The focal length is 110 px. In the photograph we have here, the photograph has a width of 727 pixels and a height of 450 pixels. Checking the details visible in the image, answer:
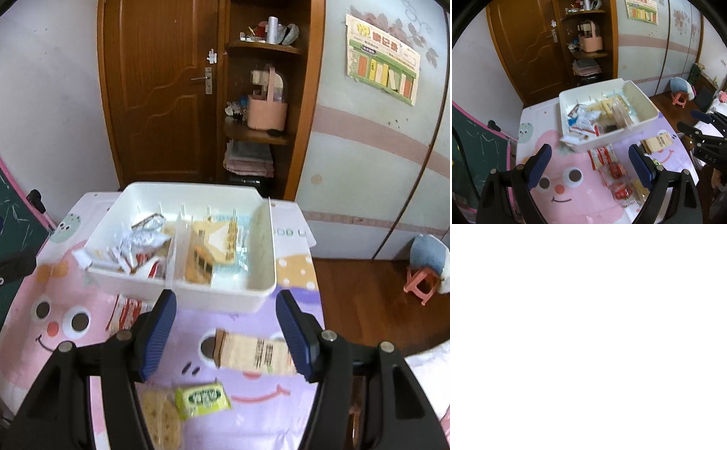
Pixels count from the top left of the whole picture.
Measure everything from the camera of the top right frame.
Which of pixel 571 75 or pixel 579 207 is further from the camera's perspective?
pixel 571 75

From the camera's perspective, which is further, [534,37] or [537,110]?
[534,37]

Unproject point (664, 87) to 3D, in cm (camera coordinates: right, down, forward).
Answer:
(120.9, -47.1, 133.1)

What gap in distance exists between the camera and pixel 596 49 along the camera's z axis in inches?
33.44

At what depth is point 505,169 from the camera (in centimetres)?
40.4

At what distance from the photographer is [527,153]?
0.354 m

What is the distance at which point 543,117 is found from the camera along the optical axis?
462 mm

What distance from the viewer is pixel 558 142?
37.4cm

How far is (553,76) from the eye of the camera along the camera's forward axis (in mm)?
1388

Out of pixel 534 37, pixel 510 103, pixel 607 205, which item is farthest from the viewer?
pixel 510 103

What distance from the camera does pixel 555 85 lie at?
1507mm

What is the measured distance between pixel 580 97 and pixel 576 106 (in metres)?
0.045

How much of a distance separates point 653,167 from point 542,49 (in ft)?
4.834

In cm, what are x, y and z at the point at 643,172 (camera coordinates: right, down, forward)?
(4.6, 4.7, 7.2)

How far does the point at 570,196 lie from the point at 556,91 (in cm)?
155.0

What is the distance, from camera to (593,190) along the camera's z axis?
0.846 feet

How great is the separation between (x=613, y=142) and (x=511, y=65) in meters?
1.524
